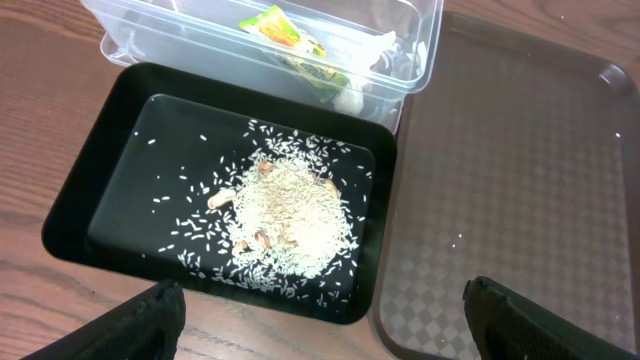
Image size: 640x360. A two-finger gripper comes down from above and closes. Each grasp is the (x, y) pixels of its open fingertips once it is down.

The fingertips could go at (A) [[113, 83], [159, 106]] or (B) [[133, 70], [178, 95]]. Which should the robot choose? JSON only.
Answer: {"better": "A", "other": "slips"}

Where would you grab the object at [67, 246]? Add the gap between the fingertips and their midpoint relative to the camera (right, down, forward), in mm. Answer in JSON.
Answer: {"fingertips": [[88, 128], [141, 147]], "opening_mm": 54, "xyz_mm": [-198, -41, 308]}

